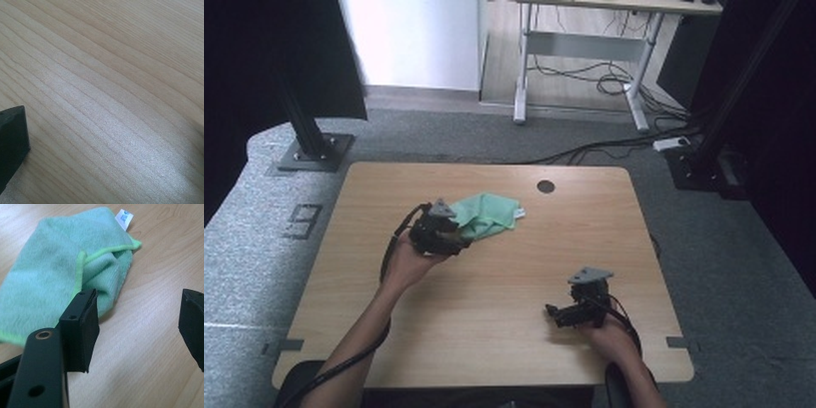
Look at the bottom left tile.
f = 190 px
Input: the depth at the spot at (45,271)? A rough figure will do. Reply in plain English.
Output: The range from the camera to the spot at (45,271) is 18 centimetres.
Input: What's farther from the viewpoint: the white tag at (125,217) or the green cloth at (49,275)? Reply in plain English.
Output: For the white tag at (125,217) versus the green cloth at (49,275), the deeper object is the white tag.
Input: Let me know whether the spot at (1,369) is farther from the camera than 3.1 centimetres.
Output: Yes
Input: how far away is the green cloth at (49,275) from the spot at (45,340)
A rough figure will do. Reply in plain English.
Output: The Euclidean distance from the spot at (45,340) to the green cloth at (49,275) measures 11 centimetres.
Input: Tell me the distance between the white tag at (125,217) and the spot at (1,369). A rough figure will do. Reply in plain English.
Output: The Euclidean distance from the white tag at (125,217) to the spot at (1,369) measures 24 centimetres.
